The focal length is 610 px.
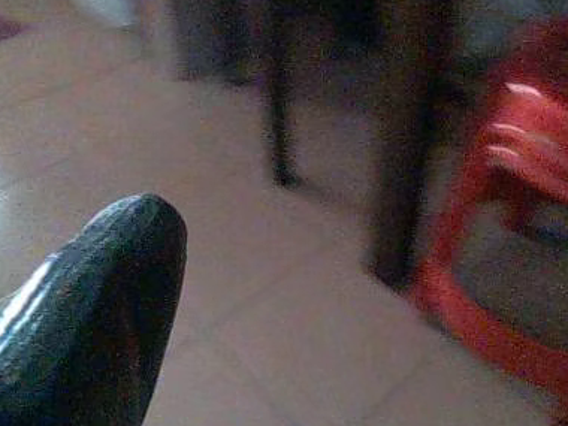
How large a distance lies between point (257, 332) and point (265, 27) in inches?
18.27

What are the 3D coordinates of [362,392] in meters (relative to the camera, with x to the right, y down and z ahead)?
(0.111, 0.250, 0.847)

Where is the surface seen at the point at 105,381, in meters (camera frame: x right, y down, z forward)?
(-0.021, 0.020, 0.073)

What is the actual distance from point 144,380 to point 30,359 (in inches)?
0.99

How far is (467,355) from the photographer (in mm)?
875

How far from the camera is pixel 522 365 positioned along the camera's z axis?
773 millimetres

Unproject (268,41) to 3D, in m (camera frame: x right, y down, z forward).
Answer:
(-0.023, -0.269, 0.948)

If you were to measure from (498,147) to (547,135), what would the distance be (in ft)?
0.25

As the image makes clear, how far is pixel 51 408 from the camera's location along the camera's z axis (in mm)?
63

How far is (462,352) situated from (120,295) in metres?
0.87

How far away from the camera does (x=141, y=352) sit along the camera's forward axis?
3.28 inches

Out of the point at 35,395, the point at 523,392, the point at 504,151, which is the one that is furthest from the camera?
the point at 523,392

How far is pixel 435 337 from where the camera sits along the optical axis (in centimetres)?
89.5

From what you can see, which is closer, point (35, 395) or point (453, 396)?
point (35, 395)

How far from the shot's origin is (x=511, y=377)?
2.782 ft

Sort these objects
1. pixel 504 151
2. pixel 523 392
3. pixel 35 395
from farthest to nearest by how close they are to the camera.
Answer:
pixel 523 392, pixel 504 151, pixel 35 395

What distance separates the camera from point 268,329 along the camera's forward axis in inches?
36.18

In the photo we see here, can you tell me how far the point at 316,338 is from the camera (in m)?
0.91

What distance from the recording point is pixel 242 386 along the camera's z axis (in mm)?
863

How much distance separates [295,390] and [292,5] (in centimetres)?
56.5

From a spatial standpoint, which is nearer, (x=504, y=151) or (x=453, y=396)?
(x=504, y=151)

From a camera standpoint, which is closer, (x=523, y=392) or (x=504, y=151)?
(x=504, y=151)
